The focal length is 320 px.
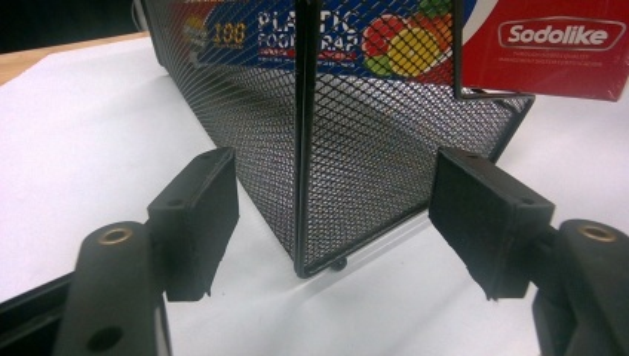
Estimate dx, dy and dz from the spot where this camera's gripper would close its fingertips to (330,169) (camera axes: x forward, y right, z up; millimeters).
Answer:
(20, -4, 5)

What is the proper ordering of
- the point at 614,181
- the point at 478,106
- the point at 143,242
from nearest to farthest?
the point at 143,242
the point at 478,106
the point at 614,181

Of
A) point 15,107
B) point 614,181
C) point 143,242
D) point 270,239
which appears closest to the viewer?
point 143,242

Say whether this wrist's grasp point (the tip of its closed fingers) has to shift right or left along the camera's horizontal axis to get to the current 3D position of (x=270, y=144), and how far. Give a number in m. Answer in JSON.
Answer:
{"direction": "left", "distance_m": 0.030}

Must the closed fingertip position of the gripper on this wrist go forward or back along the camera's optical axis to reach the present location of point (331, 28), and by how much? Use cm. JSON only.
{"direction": "back", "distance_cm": 2.0}

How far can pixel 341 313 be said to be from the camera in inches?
6.98

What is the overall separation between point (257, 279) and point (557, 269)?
15.5cm

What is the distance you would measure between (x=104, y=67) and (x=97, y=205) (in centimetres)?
23.6

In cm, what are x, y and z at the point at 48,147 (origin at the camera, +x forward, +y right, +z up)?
(26.7, -22.3, 2.6)

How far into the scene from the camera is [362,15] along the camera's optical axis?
3.75 inches

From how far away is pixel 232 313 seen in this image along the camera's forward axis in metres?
0.174

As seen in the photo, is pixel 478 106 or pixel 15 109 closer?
pixel 478 106

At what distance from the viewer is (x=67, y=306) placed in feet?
0.176

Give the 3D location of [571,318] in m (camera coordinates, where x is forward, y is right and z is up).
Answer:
(0.061, 0.049, -0.027)

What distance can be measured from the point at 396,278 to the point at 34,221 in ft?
0.782

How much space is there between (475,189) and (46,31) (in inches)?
76.32

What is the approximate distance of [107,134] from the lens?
0.285m

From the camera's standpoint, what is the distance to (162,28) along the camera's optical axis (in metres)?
0.283

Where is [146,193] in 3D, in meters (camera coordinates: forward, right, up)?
(0.235, -0.123, -0.011)

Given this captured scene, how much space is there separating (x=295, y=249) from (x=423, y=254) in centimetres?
9.4

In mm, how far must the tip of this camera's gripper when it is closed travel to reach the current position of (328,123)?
22

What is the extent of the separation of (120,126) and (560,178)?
39.0 centimetres

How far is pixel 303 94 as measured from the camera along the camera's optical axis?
10.0 cm

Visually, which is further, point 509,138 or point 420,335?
point 509,138

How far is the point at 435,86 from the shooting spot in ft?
0.446

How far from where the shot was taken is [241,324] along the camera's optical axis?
171mm

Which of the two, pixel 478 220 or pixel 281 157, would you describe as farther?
pixel 281 157
